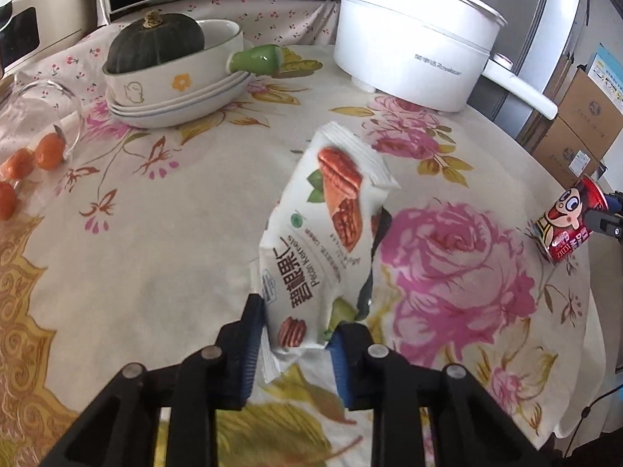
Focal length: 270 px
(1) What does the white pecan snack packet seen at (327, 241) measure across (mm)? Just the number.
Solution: 48
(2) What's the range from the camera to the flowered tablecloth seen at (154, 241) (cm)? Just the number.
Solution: 15.9
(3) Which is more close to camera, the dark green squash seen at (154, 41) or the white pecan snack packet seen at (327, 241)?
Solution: white pecan snack packet
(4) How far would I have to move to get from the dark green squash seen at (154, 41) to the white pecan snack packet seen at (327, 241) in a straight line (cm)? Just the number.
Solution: 22.0
